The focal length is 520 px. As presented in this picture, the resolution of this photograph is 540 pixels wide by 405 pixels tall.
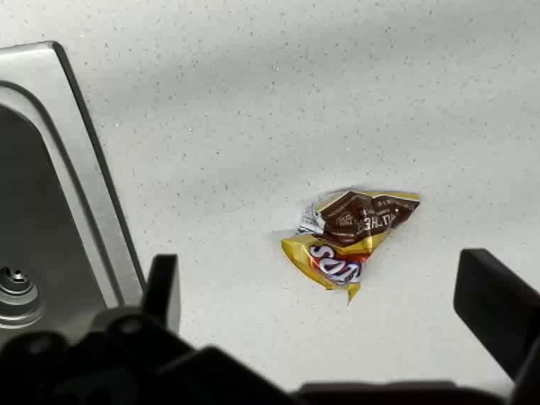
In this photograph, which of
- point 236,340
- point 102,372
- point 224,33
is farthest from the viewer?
point 236,340

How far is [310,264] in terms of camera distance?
1.594ft

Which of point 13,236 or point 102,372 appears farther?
point 13,236

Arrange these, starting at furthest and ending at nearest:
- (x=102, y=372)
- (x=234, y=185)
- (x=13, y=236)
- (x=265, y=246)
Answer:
1. (x=13, y=236)
2. (x=265, y=246)
3. (x=234, y=185)
4. (x=102, y=372)

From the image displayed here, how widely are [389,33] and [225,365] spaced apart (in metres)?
0.42

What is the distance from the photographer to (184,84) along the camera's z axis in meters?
0.45

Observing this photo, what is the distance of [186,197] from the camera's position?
1.645 ft

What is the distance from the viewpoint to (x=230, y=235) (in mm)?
527

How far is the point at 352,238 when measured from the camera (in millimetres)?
490

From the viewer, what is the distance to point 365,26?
0.45 m

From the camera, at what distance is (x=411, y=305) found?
600 millimetres

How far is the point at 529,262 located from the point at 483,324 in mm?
496

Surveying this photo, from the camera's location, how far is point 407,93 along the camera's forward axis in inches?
19.03

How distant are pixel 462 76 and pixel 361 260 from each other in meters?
0.19

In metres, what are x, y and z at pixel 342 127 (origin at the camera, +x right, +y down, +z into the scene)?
(0.066, -0.070, 0.490)

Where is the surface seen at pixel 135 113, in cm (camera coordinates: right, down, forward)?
(-12.2, -8.1, 45.7)

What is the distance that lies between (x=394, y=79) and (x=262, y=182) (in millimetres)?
151

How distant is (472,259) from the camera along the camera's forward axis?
6.10 inches

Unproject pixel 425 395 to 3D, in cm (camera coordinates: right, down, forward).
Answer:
(2.7, 3.4, 9.4)

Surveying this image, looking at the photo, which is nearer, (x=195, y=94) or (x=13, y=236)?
(x=195, y=94)

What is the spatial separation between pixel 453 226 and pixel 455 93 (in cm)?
14.3

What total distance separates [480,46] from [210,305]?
36.6cm

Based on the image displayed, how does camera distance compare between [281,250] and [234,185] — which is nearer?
[234,185]
